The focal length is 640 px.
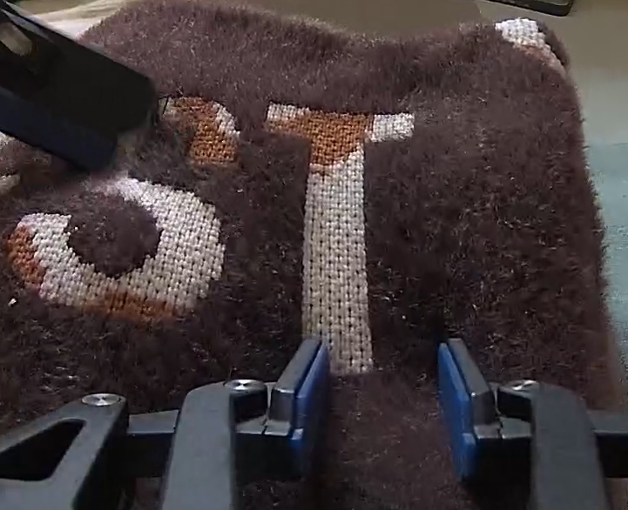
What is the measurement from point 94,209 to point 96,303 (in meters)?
0.036

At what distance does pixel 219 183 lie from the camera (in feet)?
0.655

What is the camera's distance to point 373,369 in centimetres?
16.0

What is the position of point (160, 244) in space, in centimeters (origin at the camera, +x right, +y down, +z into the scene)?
(-4.3, -0.2, 17.9)

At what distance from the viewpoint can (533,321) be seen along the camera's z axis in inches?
6.11

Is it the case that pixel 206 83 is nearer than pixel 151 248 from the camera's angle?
No

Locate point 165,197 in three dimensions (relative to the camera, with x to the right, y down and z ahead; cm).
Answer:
(-4.5, -1.7, 19.4)

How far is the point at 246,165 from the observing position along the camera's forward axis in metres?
0.207

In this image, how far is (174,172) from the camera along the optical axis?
0.203 metres

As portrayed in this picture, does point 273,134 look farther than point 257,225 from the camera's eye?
Yes

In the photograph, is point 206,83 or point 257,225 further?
point 206,83

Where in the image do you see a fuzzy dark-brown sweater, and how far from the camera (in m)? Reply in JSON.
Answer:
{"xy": [455, 179], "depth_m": 0.192}

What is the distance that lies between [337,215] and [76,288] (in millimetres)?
79

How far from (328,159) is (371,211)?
0.093ft

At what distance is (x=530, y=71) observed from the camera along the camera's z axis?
8.79 inches

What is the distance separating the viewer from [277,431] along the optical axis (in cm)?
9.9

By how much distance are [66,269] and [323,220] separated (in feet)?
0.249

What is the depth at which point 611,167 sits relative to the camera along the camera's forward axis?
0.324m
